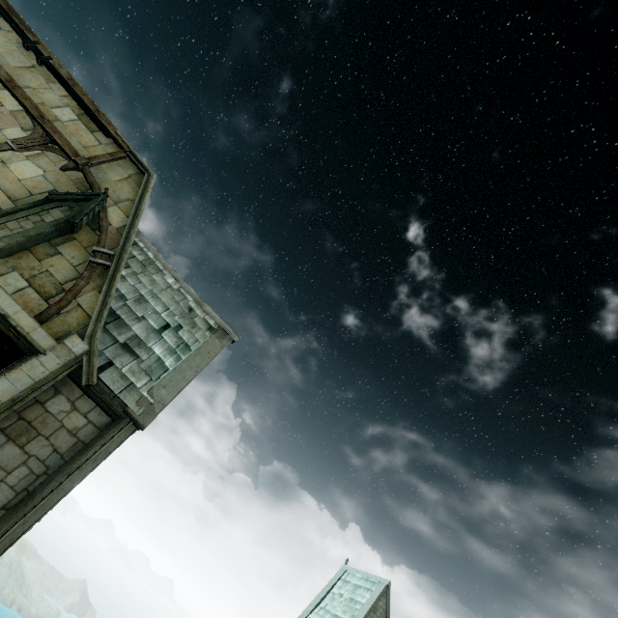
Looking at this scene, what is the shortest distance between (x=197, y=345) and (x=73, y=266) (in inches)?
181

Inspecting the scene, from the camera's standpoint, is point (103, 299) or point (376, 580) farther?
point (376, 580)

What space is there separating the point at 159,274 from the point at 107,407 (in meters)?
5.63

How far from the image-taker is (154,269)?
481 inches

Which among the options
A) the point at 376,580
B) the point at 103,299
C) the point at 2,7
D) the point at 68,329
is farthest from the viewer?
the point at 376,580

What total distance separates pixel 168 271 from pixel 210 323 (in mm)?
2709

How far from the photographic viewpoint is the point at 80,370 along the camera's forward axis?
817 cm

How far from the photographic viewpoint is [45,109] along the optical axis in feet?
33.0

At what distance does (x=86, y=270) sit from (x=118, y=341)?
2.24m

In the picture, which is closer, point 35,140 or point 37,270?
point 37,270

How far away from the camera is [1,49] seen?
9.91 meters

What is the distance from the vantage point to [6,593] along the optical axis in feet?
212

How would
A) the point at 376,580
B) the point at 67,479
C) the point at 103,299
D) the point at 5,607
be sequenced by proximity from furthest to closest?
the point at 5,607, the point at 376,580, the point at 103,299, the point at 67,479

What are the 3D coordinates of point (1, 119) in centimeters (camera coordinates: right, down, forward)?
(-913, -563, 917)

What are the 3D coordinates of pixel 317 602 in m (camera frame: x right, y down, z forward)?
(0.69, 24.70, 26.05)

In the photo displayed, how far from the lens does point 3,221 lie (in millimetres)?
7914

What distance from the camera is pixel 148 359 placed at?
9891mm

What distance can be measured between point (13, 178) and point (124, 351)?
5.76 m

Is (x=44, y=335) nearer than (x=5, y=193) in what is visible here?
Yes

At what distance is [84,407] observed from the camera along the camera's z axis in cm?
812

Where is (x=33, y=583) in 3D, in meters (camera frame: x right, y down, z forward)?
(-71.21, 70.96, 79.81)

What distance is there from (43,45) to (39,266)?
8.38 meters

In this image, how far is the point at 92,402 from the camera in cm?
826
